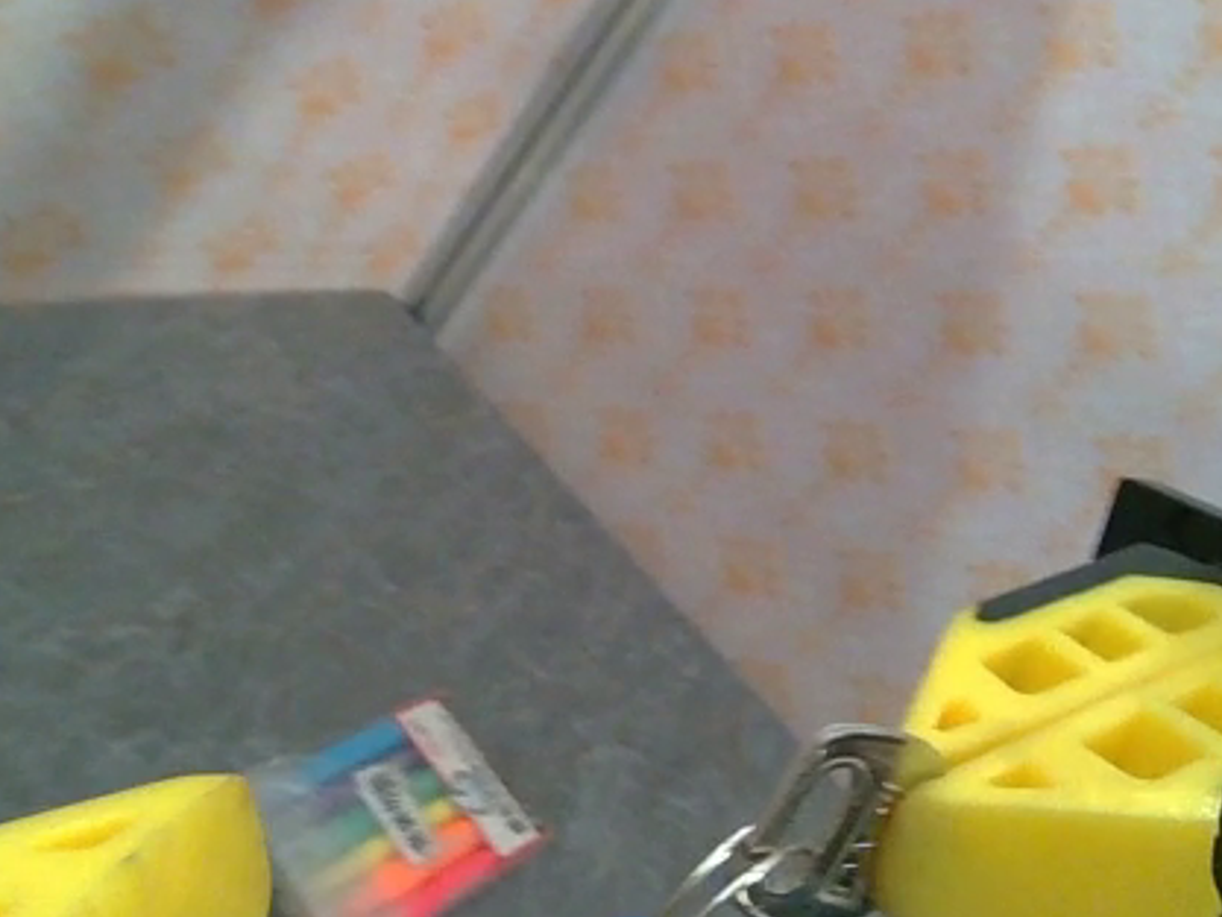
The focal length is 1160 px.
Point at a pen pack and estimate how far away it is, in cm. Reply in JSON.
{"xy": [394, 821], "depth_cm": 51.1}
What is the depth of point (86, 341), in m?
0.649
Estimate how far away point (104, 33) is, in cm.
57.1
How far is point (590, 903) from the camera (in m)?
0.571
